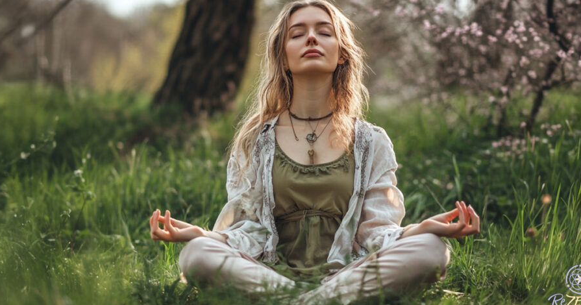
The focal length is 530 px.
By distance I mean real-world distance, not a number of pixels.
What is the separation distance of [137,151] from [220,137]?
0.87 metres

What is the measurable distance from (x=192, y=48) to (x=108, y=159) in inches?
71.3

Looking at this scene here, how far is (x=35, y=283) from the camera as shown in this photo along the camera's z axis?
88.1 inches

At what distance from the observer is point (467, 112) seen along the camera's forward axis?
4963 mm

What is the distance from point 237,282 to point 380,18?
3.79 meters

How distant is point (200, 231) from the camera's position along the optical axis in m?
2.40

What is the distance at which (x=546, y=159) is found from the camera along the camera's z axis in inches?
139

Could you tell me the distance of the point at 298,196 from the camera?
2605 mm

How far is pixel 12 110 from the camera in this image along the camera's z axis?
18.9ft

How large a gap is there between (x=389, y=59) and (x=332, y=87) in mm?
4596

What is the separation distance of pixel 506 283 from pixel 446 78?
288cm

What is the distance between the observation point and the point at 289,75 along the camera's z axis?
2.99 m

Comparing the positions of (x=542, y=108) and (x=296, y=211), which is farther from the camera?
(x=542, y=108)

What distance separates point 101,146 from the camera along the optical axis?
4.82m

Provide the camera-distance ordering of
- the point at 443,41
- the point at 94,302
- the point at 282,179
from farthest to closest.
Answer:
the point at 443,41
the point at 282,179
the point at 94,302

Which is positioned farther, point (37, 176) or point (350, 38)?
point (37, 176)

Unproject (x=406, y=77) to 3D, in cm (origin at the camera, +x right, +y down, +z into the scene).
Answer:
(136, -88, 622)

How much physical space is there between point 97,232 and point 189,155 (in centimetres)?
162

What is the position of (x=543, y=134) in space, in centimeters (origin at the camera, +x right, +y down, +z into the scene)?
(183, -13, 381)

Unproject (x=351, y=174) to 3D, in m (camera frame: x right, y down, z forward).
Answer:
(0.30, 0.11, 2.65)

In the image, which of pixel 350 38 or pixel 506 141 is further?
pixel 506 141

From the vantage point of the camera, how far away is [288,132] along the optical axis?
2.82 metres

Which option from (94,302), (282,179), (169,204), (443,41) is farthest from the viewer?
(443,41)
